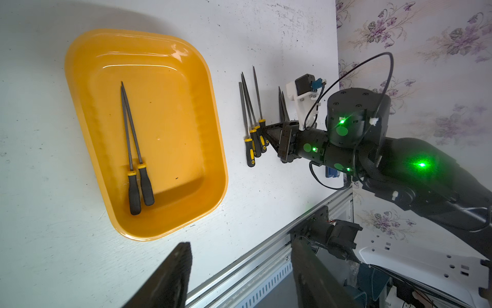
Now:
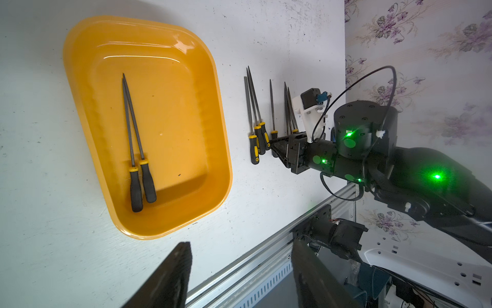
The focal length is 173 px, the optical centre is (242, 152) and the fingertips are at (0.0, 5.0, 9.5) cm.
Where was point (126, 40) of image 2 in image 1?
[124, 50]
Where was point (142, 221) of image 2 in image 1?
[140, 224]
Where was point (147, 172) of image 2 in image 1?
[145, 176]
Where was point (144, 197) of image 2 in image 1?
[142, 200]
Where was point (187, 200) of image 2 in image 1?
[185, 202]
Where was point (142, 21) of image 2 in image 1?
[140, 32]
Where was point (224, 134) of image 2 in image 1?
[219, 138]
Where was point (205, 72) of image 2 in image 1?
[200, 78]
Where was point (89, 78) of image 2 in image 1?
[89, 86]
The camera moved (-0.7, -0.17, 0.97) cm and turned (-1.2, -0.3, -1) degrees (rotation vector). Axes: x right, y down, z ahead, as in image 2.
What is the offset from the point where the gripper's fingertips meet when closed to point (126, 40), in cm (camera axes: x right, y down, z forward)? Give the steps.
Same point in image 1: (124, 50)
Lens distortion: small
Corrected for the turn = (124, 50) rotated by (1.2, 0.3, 1) degrees = (126, 43)
Disparity in y = 43 - 40 = 3 px, too small to triangulate
Depth by eye ≈ 21.8 cm
Right of the camera ≈ -14.8 cm
Down from the camera ≈ -13.2 cm
From the fingertips = (right, down, depth) - fingertips = (-14.8, -13.2, 21.8) - (0.0, 5.0, 9.5) = (-14.8, -18.2, 12.3) cm
Would closing now pinch that exact spot? no
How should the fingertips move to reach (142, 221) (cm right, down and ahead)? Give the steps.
Same point in image 1: (140, 224)
Lens distortion: small
Corrected for the turn = (140, 224) rotated by (1.2, 0.3, 1) degrees = (141, 218)
Disparity in y = 218 - 221 = -3 px, too small to triangulate
Depth by eye ≈ 24.1 cm
Right of the camera ≈ -14.1 cm
Down from the camera ≈ 9.1 cm
From the fingertips = (right, down, depth) - fingertips = (-14.1, 9.1, 24.1) - (0.0, 5.0, 9.5) = (-14.1, 4.1, 14.6) cm
Would closing now pinch that exact spot? no
